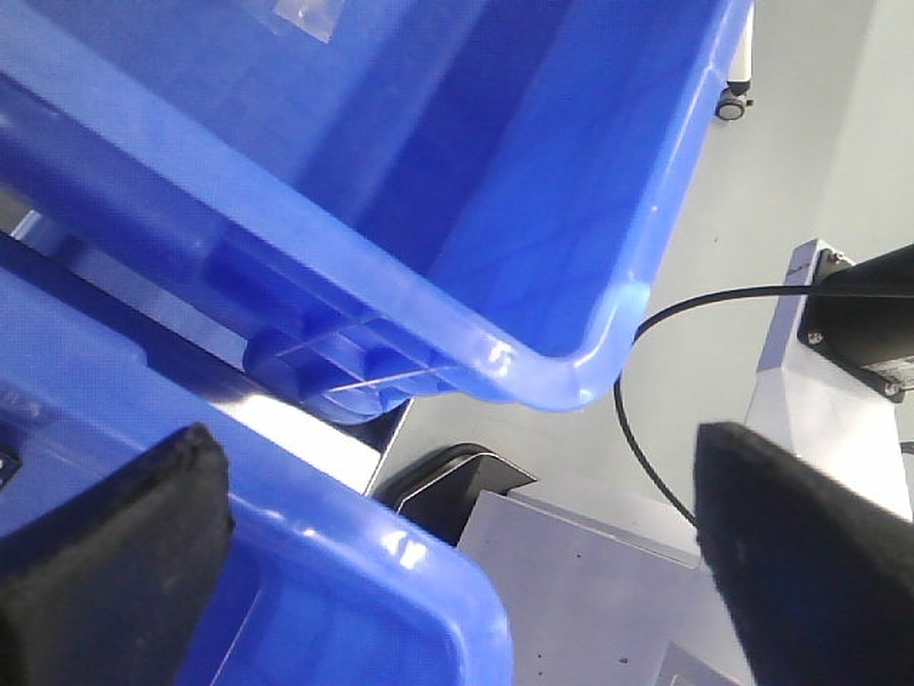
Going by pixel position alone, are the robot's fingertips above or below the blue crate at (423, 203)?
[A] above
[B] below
[B]
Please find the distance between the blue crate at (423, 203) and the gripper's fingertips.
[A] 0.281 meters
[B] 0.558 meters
[A]
